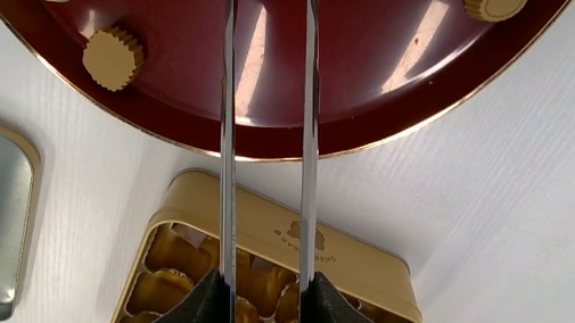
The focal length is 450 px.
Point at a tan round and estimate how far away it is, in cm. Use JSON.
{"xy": [112, 52], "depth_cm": 22.5}
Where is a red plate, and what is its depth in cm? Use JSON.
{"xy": [403, 52], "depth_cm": 23.2}
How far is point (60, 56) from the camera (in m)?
0.23
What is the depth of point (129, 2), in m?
0.23
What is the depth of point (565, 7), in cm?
19.3
